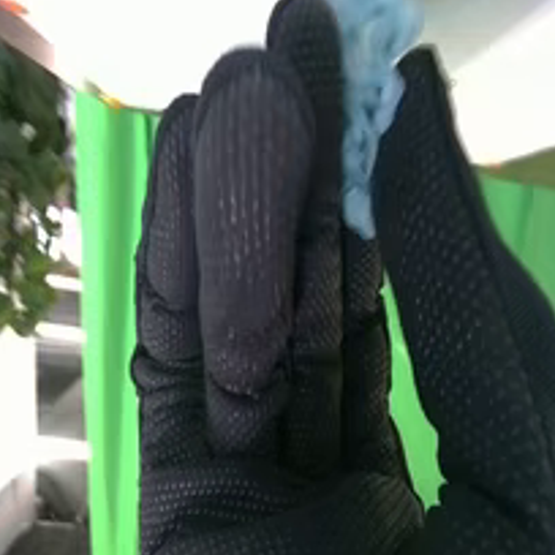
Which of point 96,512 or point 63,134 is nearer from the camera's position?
point 96,512

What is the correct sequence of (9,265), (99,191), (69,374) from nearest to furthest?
(99,191), (9,265), (69,374)

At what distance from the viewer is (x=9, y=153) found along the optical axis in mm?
1984

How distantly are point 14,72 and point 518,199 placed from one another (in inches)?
110.66

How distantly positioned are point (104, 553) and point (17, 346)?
7.243 feet

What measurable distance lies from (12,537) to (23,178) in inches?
71.36

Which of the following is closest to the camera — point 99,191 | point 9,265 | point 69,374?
point 99,191

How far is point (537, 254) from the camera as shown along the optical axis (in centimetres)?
112.3

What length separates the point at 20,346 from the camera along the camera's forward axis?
8.666 ft

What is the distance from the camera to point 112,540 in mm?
1124

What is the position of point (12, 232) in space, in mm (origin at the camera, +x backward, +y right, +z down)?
(-2131, -1871, -179)

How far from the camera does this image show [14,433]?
261.5 centimetres

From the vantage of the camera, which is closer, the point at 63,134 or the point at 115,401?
the point at 115,401

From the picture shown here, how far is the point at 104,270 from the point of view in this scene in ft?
3.490

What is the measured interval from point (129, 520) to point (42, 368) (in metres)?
3.245

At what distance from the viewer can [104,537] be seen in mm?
1123

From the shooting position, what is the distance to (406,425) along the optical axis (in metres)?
1.184

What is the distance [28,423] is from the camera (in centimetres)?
276.5

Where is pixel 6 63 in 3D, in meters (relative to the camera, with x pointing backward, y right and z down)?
(-1.966, -1.755, -0.780)

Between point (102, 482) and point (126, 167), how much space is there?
0.652m

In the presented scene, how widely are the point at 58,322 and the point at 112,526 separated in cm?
335.8

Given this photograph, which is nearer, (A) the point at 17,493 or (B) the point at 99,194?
(B) the point at 99,194

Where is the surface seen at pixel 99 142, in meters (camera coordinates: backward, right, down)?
(-1.032, -0.605, -0.257)
